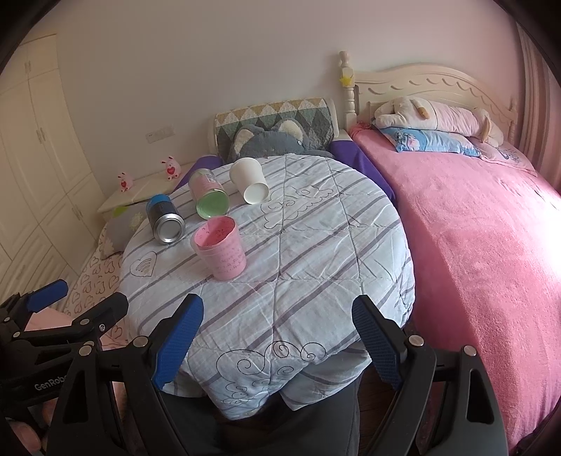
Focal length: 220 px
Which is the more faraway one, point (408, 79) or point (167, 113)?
point (167, 113)
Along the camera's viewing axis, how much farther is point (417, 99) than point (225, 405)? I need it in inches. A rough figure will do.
23
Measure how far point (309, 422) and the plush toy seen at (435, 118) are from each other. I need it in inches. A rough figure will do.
56
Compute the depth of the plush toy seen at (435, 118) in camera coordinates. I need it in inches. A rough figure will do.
32
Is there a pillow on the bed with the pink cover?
Yes, there is.
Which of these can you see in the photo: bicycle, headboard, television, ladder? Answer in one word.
Headboard
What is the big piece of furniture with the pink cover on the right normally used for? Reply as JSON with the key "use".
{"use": "sleeping"}
